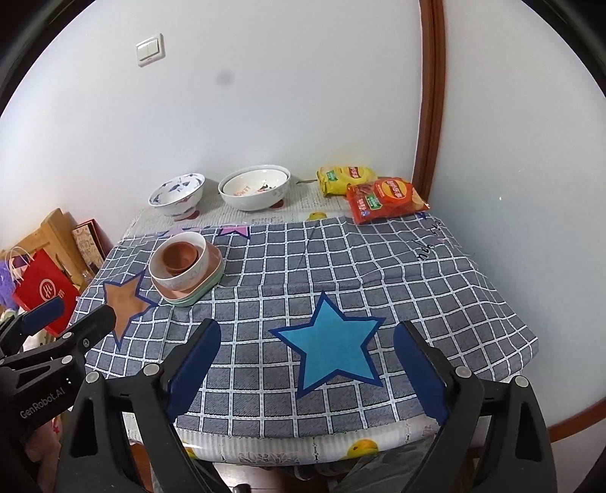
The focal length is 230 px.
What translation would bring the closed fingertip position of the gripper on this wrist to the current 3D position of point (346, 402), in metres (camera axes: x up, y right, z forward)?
(-0.152, 0.050, 0.133)

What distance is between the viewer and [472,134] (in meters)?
0.435

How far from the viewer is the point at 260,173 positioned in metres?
0.658

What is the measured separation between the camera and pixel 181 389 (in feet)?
0.225

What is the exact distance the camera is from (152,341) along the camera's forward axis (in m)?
0.322

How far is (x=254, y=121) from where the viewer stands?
22.67 inches

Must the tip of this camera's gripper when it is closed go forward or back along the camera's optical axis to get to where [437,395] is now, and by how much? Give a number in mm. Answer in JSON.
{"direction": "back", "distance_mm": 63}

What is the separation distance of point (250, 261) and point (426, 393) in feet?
1.389

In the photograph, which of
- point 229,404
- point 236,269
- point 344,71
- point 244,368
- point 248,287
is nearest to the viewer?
point 229,404

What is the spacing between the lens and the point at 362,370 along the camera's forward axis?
292mm

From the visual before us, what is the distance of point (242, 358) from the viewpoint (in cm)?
31.3

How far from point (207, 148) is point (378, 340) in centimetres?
67.5

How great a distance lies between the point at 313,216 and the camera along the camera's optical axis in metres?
0.548

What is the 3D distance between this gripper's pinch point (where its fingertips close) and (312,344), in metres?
0.218

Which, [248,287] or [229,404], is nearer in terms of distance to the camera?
[229,404]

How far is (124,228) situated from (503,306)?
1.225m

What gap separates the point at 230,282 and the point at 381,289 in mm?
272

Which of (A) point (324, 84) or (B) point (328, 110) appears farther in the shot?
(B) point (328, 110)

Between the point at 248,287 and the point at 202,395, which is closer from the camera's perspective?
the point at 202,395

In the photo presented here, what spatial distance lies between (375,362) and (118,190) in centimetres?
93.9

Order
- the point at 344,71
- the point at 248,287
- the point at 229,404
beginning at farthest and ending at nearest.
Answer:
1. the point at 344,71
2. the point at 248,287
3. the point at 229,404

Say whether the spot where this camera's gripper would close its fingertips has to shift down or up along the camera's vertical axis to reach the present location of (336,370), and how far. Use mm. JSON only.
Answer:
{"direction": "down", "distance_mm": 118}

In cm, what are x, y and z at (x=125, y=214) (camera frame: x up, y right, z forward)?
(16.9, -70.3, 68.6)

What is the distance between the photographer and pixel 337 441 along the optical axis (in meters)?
0.226

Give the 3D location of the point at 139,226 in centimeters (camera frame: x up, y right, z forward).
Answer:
(9.9, -52.6, 58.9)

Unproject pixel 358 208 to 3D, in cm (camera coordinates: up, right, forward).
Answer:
(11.5, 11.5, 51.4)

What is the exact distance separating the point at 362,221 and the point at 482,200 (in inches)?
13.48
